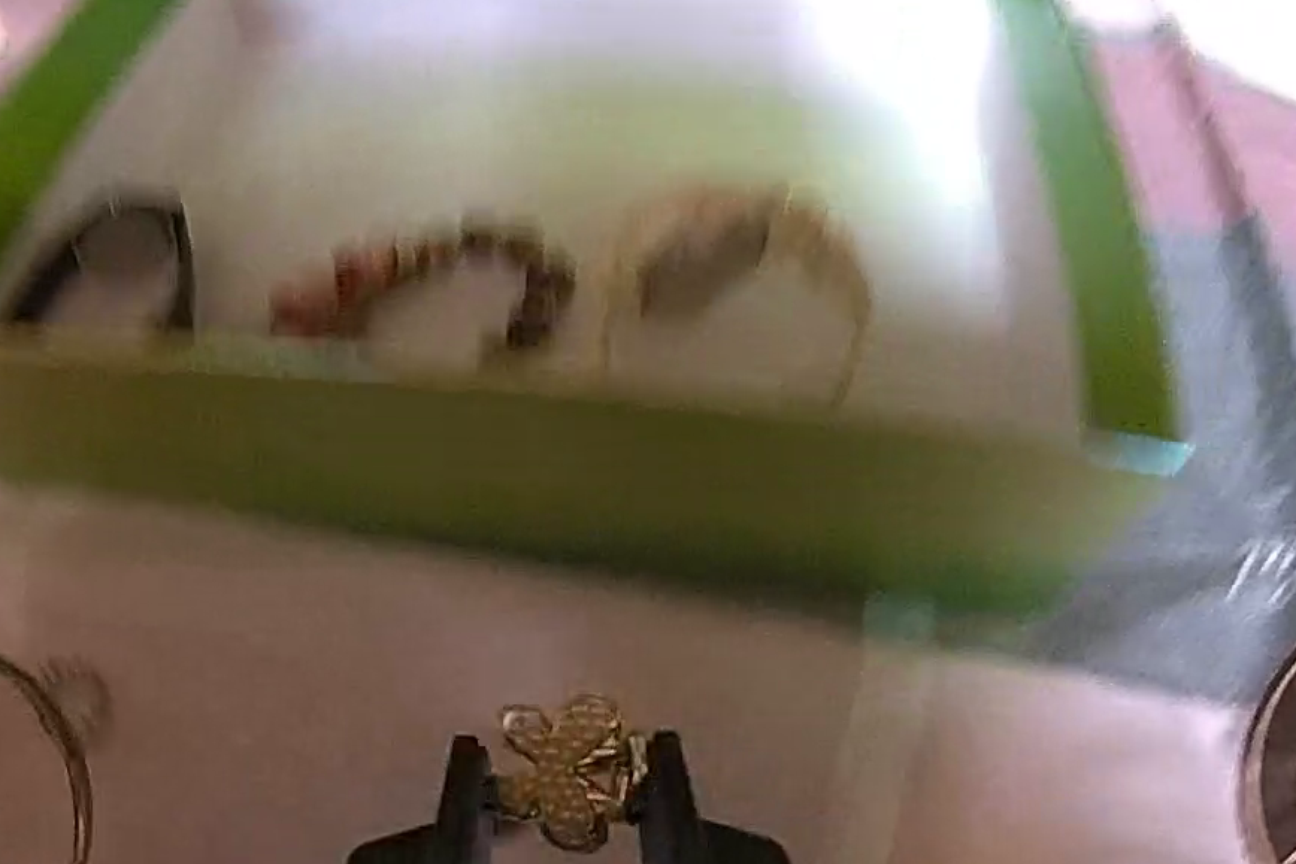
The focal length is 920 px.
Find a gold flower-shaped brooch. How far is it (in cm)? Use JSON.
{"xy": [568, 751], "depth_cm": 12.2}
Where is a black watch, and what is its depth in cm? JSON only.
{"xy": [109, 258], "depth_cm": 23.8}
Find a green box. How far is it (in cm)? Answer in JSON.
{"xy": [529, 467], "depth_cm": 16.3}
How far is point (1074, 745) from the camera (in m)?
0.174
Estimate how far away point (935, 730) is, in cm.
17.9
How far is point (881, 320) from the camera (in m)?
0.224
